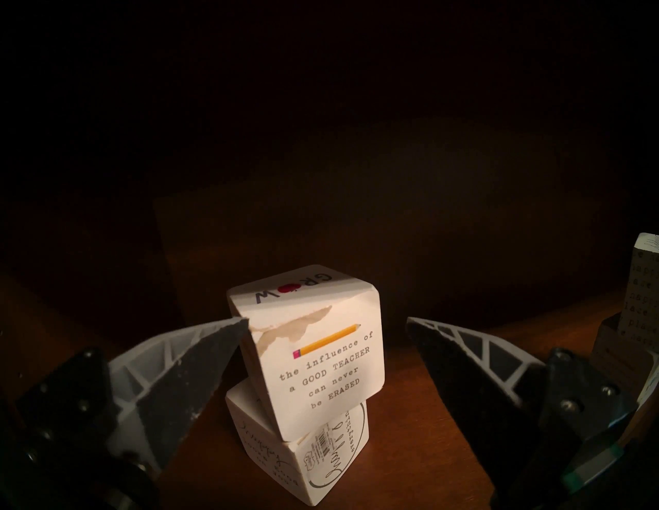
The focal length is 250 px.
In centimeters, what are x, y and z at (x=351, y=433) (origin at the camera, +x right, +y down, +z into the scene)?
(1.8, 13.3, 17.2)

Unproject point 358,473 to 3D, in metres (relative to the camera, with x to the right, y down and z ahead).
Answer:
(0.024, 0.171, 0.170)

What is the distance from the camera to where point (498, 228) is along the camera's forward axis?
0.34m

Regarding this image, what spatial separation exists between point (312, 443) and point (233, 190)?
0.28 meters

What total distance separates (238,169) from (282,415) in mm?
278

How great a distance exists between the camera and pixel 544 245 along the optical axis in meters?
0.35

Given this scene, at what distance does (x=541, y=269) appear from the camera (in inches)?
14.34

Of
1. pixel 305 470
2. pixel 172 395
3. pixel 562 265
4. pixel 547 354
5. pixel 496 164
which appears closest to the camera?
pixel 172 395

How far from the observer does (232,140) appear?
29.3 centimetres

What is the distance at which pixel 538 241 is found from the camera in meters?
0.35

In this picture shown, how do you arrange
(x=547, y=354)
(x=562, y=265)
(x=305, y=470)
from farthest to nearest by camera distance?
(x=562, y=265) > (x=547, y=354) > (x=305, y=470)

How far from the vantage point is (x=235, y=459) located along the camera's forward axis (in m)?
0.19

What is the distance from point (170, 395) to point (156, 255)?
0.30 m

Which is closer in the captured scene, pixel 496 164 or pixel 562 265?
pixel 496 164

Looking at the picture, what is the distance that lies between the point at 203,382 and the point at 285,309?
55 millimetres

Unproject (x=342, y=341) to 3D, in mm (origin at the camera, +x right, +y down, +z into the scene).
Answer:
(8, 49, 137)

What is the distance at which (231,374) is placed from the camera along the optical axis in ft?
1.02

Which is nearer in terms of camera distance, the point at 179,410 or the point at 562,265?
the point at 179,410

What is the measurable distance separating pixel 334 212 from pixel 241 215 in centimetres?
12.1

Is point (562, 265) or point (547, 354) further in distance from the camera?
point (562, 265)

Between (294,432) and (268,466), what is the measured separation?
7.3cm

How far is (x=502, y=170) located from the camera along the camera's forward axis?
323 millimetres

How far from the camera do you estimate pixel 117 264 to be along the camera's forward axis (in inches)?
9.13
